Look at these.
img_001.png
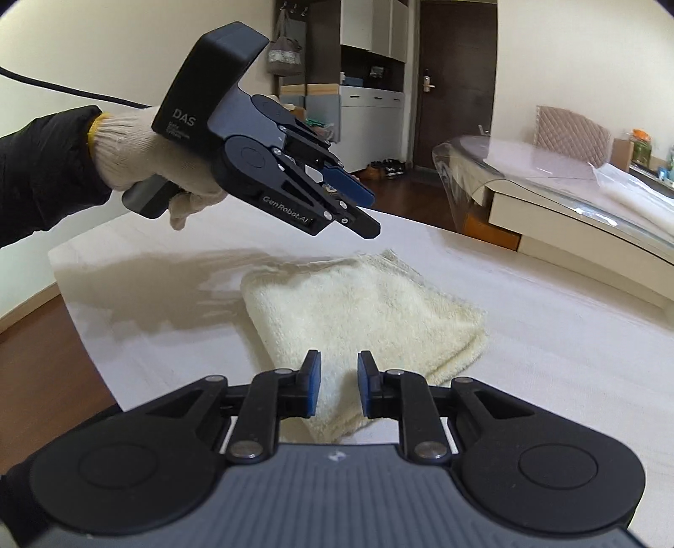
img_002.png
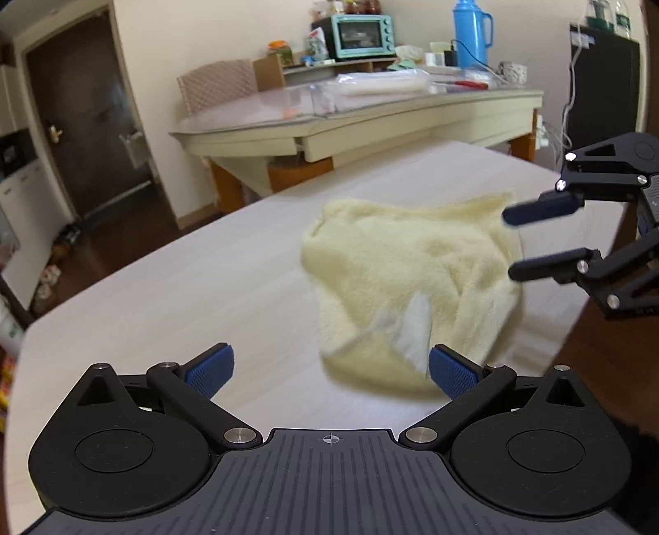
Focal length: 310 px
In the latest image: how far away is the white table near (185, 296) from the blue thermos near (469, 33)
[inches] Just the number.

48.6

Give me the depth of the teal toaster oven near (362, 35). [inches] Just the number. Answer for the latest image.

58.0

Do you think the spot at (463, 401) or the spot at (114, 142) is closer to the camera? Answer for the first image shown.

spot at (463, 401)

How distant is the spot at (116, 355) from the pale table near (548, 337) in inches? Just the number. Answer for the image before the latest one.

13.5

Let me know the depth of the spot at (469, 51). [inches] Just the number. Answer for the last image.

30.4

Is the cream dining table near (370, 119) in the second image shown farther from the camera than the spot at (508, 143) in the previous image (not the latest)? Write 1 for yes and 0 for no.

0

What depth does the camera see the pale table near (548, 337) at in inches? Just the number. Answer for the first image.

8.5

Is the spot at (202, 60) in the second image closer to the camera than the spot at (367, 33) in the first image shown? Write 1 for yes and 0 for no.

1

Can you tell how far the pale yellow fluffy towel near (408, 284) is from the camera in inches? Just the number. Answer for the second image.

8.6

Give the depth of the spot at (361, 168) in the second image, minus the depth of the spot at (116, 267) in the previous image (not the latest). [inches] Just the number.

6.3

